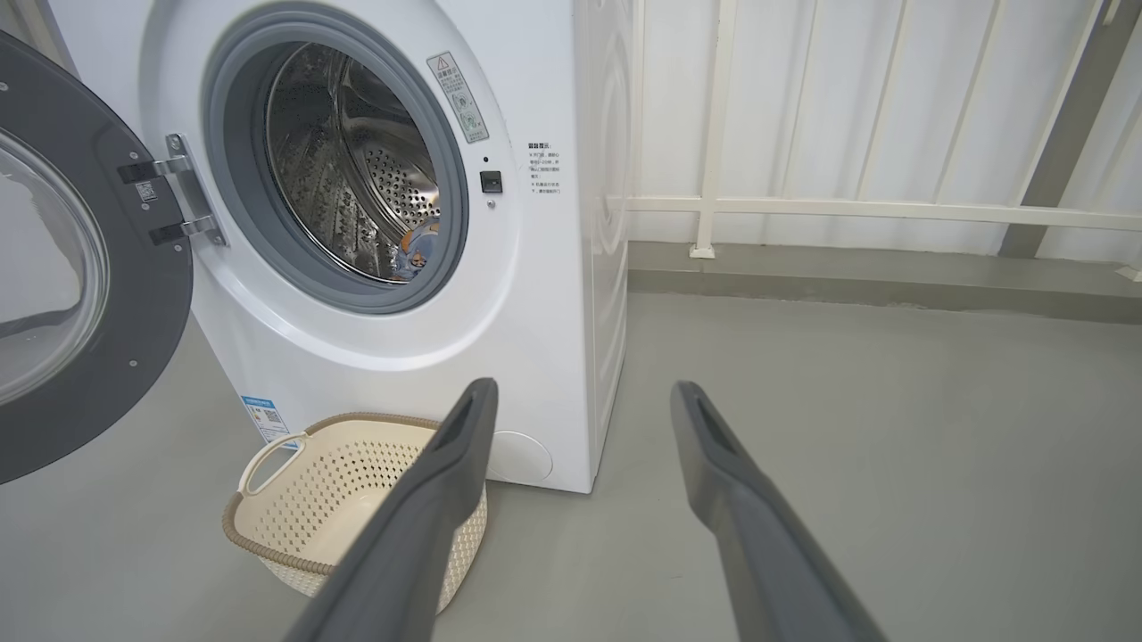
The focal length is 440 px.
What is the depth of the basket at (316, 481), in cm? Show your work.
Physical span ~ 22.1 cm
Endpoints: (260, 559), (367, 413)
Apparent span = sqrt((367 - 260)**2 + (559 - 413)**2) = 181 px
Depth = focal length * physical span / apparent span = 440 * 22.1 / 181 = 53.7 cm
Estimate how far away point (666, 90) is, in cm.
108.0
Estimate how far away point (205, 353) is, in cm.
104.7
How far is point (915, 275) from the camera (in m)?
1.065
